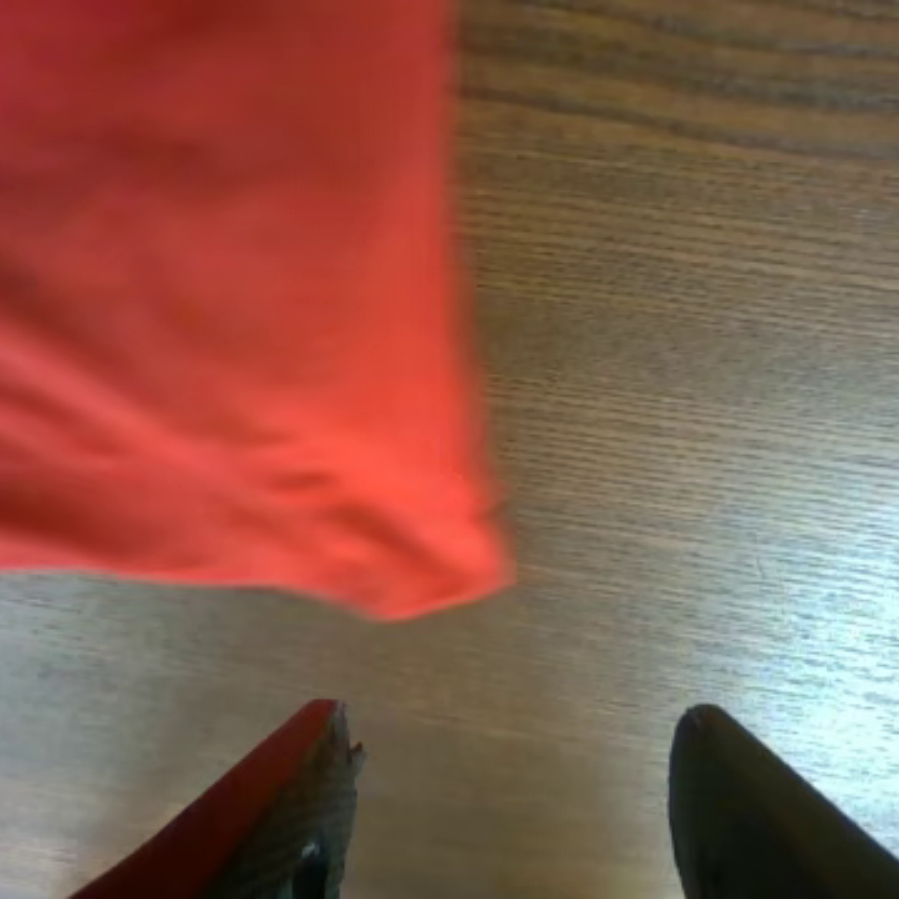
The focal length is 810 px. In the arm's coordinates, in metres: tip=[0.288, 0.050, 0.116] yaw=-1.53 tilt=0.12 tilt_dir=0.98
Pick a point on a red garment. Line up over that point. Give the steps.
Red garment: pixel (93, 360)
Going straight down, the gripper lands at: (560, 411)
Offset right in the picture ≈ -0.129 m
Offset up in the picture ≈ 0.011 m
Picture right, in the arm's axes = (cos(yaw), sin(yaw)) = (cos(-1.53), sin(-1.53)) = (0.041, -0.999)
Picture up, in the arm's axes = (-sin(yaw), cos(yaw)) = (0.999, 0.041)
Move = offset right × picture right + offset up × picture up = -0.129 × (0.041, -0.999) + 0.011 × (0.999, 0.041) = (0.006, 0.129) m
New position = tip + move = (0.288, 0.050) + (0.006, 0.129) = (0.294, 0.179) m
Length of the move = √(0.006² + 0.129²) = 0.129 m
Lined up already (within 0.02 m)? 0.129 ≥ 0.02, so no
